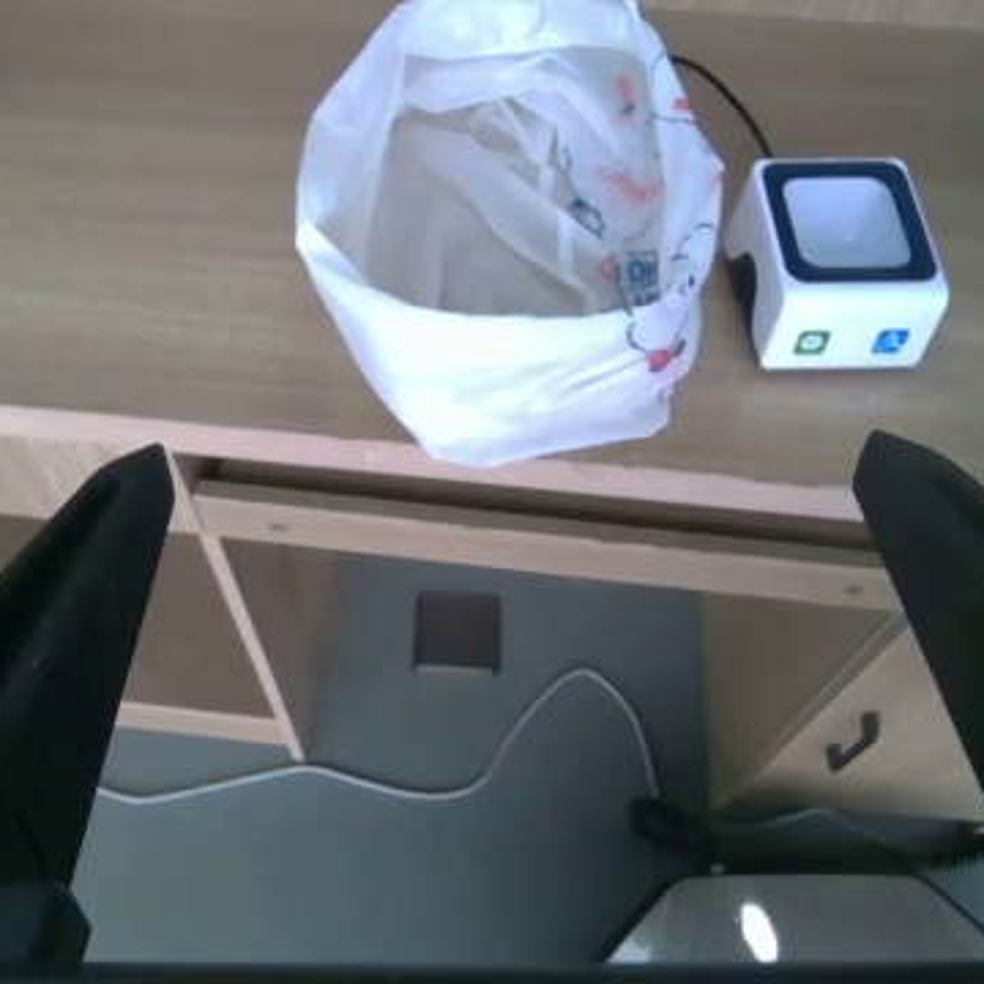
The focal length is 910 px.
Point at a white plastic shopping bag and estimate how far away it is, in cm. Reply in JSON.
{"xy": [515, 168], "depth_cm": 58.8}
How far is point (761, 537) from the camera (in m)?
0.57
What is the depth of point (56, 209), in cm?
57.9
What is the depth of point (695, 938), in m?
0.81
